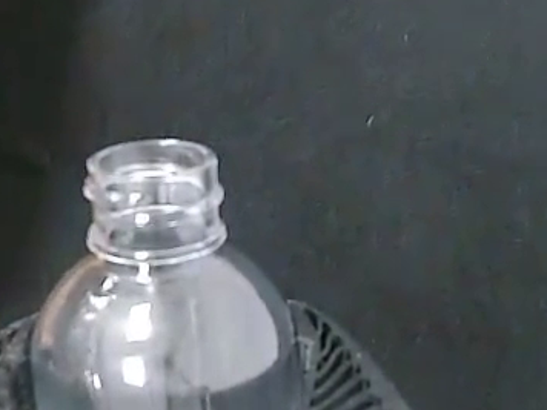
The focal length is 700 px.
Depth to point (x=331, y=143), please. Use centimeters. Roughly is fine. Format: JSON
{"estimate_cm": 23}
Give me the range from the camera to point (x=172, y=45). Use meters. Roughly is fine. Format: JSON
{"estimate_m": 0.23}
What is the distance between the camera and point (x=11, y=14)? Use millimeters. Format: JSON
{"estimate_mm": 222}
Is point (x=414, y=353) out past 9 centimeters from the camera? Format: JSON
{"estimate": true}
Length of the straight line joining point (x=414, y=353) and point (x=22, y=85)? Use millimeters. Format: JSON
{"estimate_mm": 145}
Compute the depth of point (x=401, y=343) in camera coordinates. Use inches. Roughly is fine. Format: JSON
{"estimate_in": 8}
